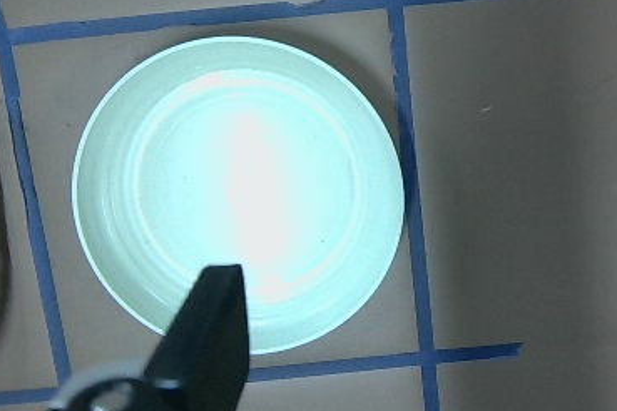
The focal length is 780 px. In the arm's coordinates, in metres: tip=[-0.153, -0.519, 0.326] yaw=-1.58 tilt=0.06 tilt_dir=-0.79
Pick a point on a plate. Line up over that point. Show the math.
Plate: at (233, 149)
Where the gripper would land: (430, 71)
Gap right in the image: about -0.122 m
Gap up in the image: about -0.044 m
Image right, in the arm's axes = (cos(yaw), sin(yaw)) = (cos(-1.58), sin(-1.58)) = (-0.009, -1.000)
Image up, in the arm's axes = (-sin(yaw), cos(yaw)) = (1.000, -0.009)
Move = gap right * image right + gap up * image up = -0.122 * (-0.009, -1.000) + (-0.044) * (1.000, -0.009) = (-0.043, 0.122) m
New position = tip + move = (-0.153, -0.519) + (-0.043, 0.122) = (-0.196, -0.397) m
Distance to move = sqrt((-0.043)^2 + 0.122^2) = 0.129 m
Lined up before moving (within 0.02 m)? 0.129 >= 0.02, so no
